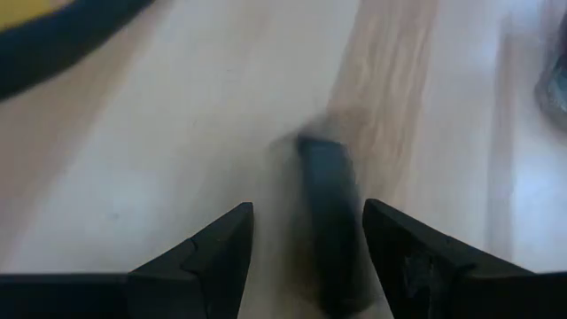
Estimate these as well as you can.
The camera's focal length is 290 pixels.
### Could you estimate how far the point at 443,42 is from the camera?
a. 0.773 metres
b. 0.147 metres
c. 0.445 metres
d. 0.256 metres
b

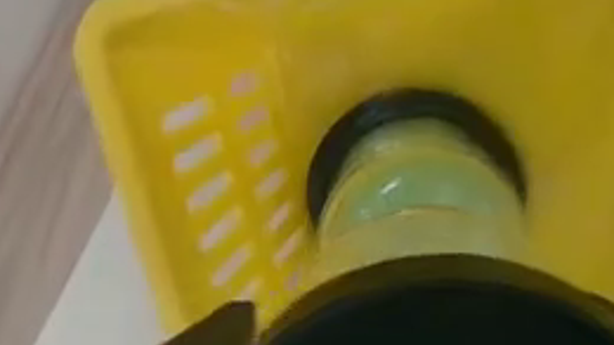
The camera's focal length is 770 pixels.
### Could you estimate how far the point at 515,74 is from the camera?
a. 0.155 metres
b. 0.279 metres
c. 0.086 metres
a

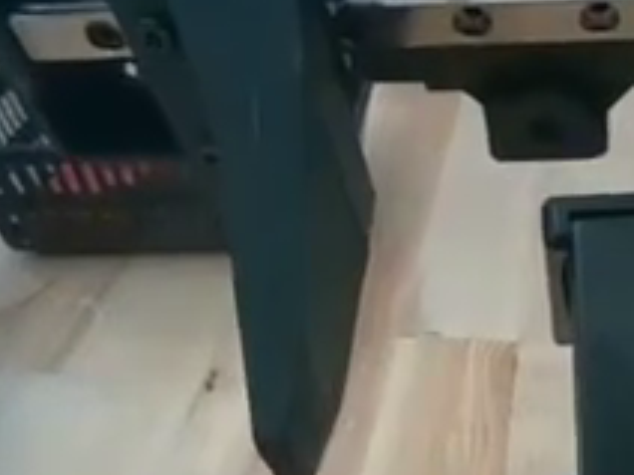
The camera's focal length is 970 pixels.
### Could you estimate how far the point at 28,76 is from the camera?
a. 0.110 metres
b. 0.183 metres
b

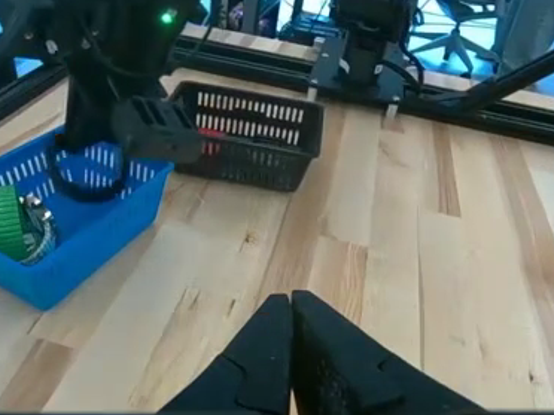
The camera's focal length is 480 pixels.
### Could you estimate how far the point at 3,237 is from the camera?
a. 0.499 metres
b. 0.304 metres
b

